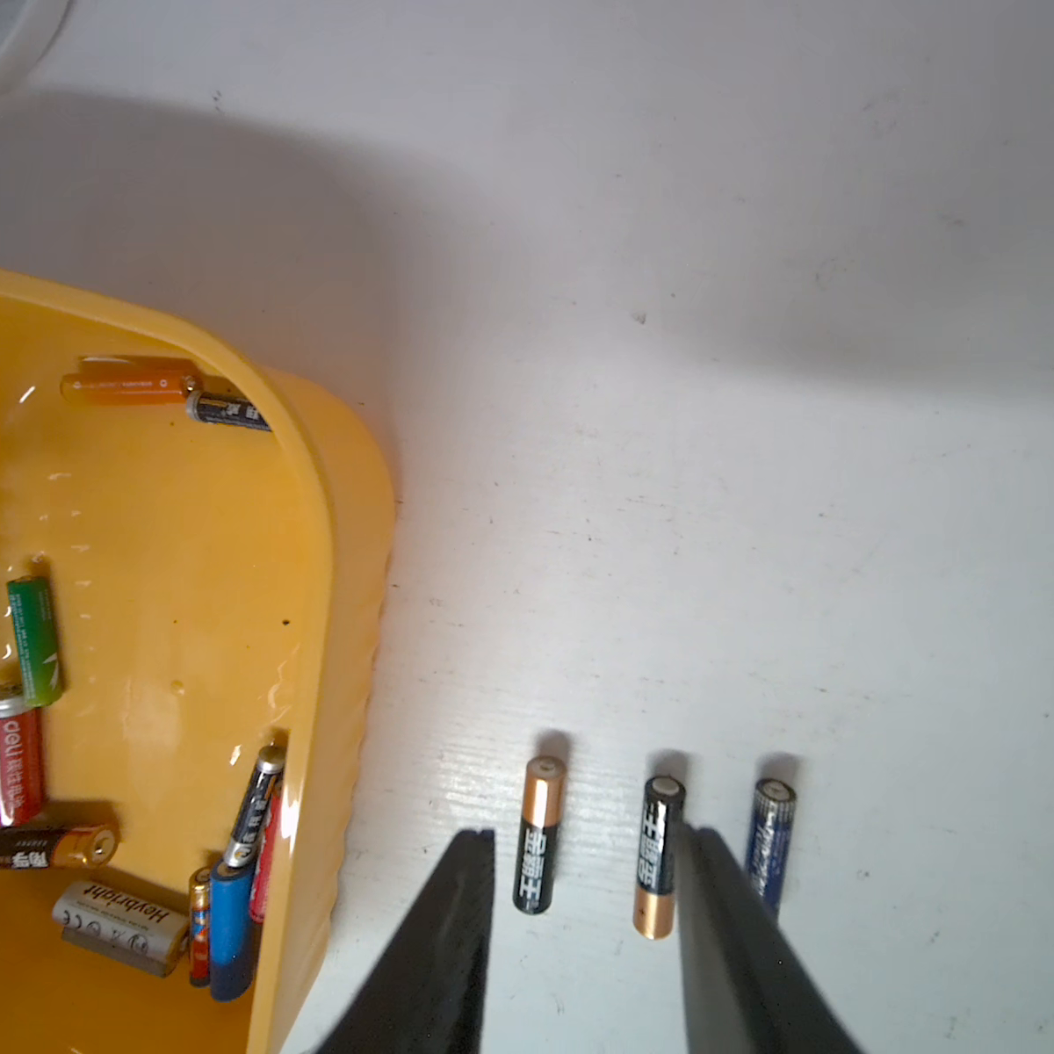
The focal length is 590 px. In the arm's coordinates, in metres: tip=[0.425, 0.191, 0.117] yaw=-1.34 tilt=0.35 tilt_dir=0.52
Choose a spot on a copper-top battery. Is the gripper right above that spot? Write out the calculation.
Copper-top battery: at (545, 774)
Spot straight below the gripper: (610, 645)
Gap right in the image ≈ -0.020 m
Gap up in the image ≈ -0.038 m
Image right, in the arm's axes = (cos(yaw), sin(yaw)) = (cos(-1.34), sin(-1.34)) = (0.229, -0.973)
Image up, in the arm's axes = (-sin(yaw), cos(yaw)) = (0.973, 0.229)
Move = gap right × image right + gap up × image up = -0.020 × (0.229, -0.973) + (-0.038) × (0.973, 0.229) = (-0.042, 0.011) m
Goal = tip + move = (0.425, 0.191) + (-0.042, 0.011) = (0.383, 0.202) m
Length of the move = √((-0.042)² + 0.011²) = 0.043 m
Lined up (within 0.02 m)? 0.043 ≥ 0.02, so no
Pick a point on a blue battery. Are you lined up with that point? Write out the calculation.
Blue battery: at (234, 934)
Spot straight below the gripper: (610, 645)
Gap right in the image ≈ -0.132 m
Gap up in the image ≈ -0.102 m
Image right, in the arm's axes = (cos(yaw), sin(yaw)) = (cos(-1.34), sin(-1.34)) = (0.229, -0.973)
Image up, in the arm's axes = (-sin(yaw), cos(yaw)) = (0.973, 0.229)
Move = gap right × image right + gap up × image up = -0.132 × (0.229, -0.973) + (-0.102) × (0.973, 0.229) = (-0.129, 0.105) m
Goal = tip + move = (0.425, 0.191) + (-0.129, 0.105) = (0.296, 0.296) m
Length of the move = √((-0.129)² + 0.105²) = 0.166 m
Lined up (within 0.02 m)? 0.166 ≥ 0.02, so no
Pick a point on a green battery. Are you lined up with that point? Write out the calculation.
Green battery: at (29, 590)
Spot straight below the gripper: (610, 645)
Gap right in the image ≈ -0.202 m
Gap up in the image ≈ 0.014 m
Image right, in the arm's axes = (cos(yaw), sin(yaw)) = (cos(-1.34), sin(-1.34)) = (0.229, -0.973)
Image up, in the arm's axes = (-sin(yaw), cos(yaw)) = (0.973, 0.229)
Move = gap right × image right + gap up × image up = -0.202 × (0.229, -0.973) + 0.014 × (0.973, 0.229) = (-0.033, 0.200) m
Goal = tip + move = (0.425, 0.191) + (-0.033, 0.200) = (0.392, 0.391) m
Length of the move = √((-0.033)² + 0.200²) = 0.203 m
Lined up (within 0.02 m)? 0.203 ≥ 0.02, so no
